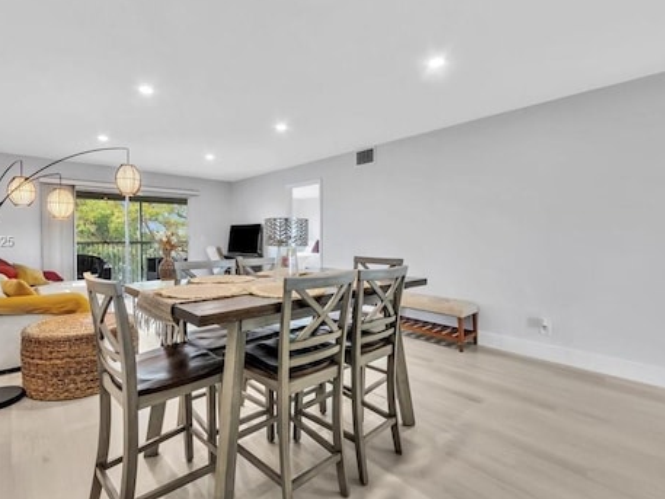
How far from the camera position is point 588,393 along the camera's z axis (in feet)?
9.61

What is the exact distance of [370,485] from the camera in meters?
1.76

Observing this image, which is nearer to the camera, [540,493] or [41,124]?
[540,493]

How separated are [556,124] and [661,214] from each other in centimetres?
109

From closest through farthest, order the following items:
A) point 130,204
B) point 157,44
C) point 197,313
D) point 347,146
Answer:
point 197,313 < point 157,44 < point 347,146 < point 130,204

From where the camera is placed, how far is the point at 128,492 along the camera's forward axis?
1.21 m

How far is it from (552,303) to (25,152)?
21.6 feet

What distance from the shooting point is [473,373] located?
128 inches

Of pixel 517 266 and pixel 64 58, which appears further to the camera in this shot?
pixel 517 266

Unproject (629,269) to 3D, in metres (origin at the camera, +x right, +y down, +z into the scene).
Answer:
(2.37, 0.16, 3.22)

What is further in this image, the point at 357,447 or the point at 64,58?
the point at 64,58

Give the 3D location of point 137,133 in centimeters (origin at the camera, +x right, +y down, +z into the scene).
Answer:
(-226, -134, 387)

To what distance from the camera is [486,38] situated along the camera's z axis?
7.67ft

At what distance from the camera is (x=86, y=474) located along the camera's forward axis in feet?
5.48

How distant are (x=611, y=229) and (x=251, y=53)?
10.5ft

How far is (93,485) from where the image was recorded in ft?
4.69

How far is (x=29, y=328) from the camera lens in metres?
2.50

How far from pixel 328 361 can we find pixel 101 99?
117 inches

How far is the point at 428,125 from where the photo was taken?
13.5 ft

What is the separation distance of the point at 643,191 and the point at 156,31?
376 centimetres

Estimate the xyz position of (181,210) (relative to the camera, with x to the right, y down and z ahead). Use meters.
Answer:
(-3.05, -0.79, 6.83)

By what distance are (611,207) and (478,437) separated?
230 centimetres

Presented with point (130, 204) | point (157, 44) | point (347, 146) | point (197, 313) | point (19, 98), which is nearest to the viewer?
point (197, 313)
